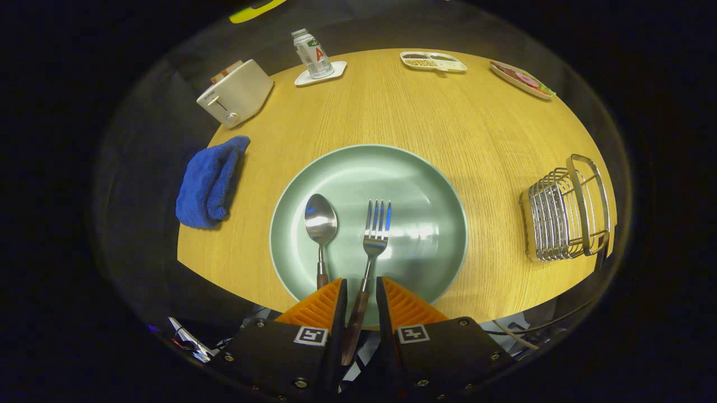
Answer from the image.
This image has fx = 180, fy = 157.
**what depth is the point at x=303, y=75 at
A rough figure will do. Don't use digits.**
Thirty-five centimetres.

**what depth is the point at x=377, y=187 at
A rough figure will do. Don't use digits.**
Twenty-one centimetres.

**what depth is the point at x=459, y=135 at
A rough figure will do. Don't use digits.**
Twenty-two centimetres.

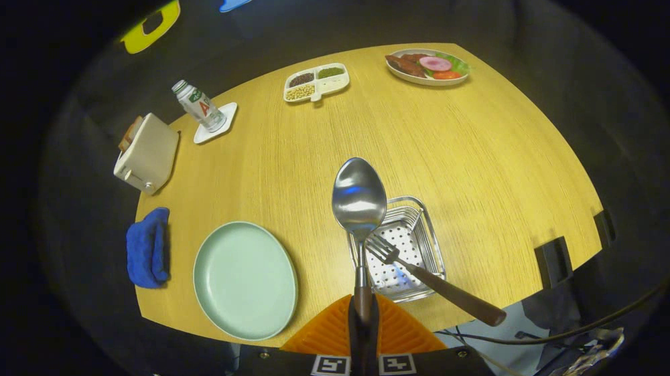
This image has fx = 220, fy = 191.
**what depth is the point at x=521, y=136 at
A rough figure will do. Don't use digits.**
Twenty-nine centimetres.

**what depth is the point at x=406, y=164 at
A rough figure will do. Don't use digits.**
Thirty-three centimetres.

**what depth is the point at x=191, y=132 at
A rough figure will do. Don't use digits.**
Fifty-three centimetres.

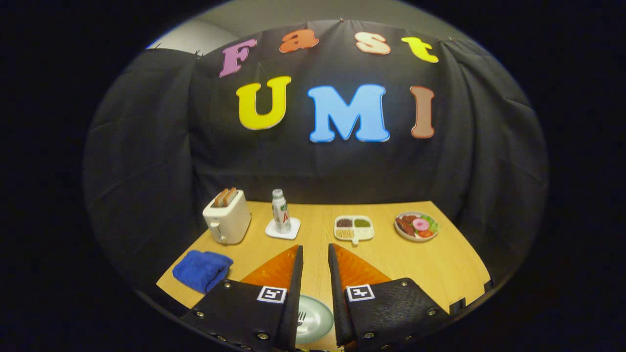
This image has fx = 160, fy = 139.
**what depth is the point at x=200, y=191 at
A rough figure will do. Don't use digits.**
Seventy-six centimetres.

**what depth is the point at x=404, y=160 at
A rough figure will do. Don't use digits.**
Sixty-six centimetres.

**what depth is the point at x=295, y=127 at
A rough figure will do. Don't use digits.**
Sixty-two centimetres.

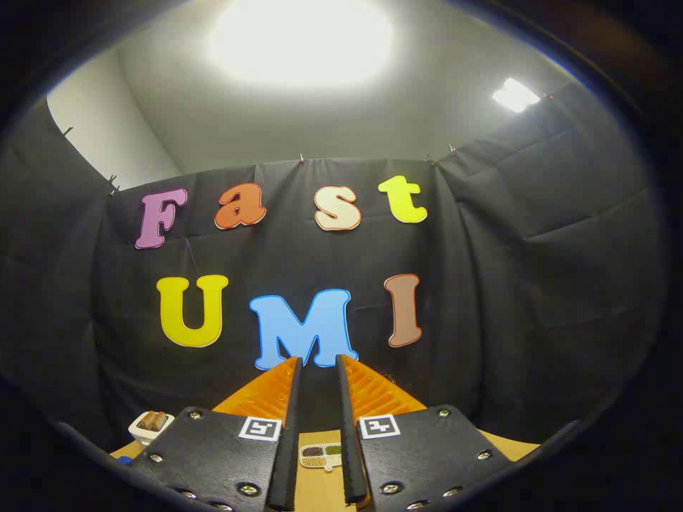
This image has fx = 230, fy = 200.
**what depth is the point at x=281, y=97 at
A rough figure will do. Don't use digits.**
One hundred three centimetres.

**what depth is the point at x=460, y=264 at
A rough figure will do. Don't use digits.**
Seventy-three centimetres.

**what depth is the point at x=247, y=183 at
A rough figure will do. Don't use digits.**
Seventy-one centimetres.

